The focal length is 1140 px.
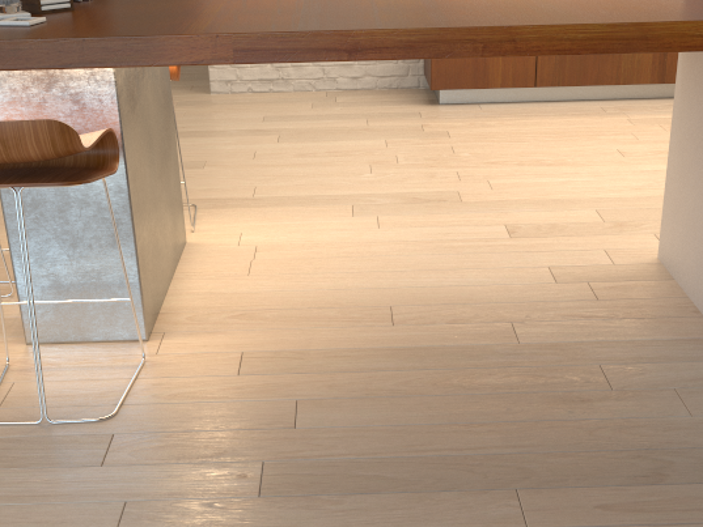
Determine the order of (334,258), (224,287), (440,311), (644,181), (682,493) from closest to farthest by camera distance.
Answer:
(682,493) → (440,311) → (224,287) → (334,258) → (644,181)

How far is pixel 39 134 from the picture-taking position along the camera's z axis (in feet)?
9.10

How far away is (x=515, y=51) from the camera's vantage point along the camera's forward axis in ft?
9.61

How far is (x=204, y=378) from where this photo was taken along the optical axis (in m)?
3.23

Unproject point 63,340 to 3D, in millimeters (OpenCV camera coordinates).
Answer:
(-877, 236, 3503)

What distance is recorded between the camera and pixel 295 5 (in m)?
3.42

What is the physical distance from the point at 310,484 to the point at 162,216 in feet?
5.16

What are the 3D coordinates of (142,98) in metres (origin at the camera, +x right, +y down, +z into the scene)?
(-0.64, -0.49, 3.67)

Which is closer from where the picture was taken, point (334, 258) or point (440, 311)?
point (440, 311)

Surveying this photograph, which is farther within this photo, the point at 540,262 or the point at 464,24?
the point at 540,262

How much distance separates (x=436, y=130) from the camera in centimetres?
628

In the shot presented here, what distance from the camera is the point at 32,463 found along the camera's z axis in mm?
2757

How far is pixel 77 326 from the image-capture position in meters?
3.49

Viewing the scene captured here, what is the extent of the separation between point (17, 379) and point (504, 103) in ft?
14.0

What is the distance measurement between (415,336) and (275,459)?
2.86ft

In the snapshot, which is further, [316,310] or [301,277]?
[301,277]

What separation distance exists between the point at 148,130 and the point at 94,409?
42.1 inches

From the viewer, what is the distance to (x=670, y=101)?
6854mm

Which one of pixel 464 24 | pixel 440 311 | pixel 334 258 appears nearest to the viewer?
pixel 464 24

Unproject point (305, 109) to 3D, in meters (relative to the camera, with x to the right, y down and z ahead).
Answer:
(-0.26, -0.87, 6.92)

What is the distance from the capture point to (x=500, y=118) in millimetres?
6524

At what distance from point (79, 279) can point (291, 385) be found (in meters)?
0.75

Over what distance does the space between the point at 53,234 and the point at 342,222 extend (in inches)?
59.7
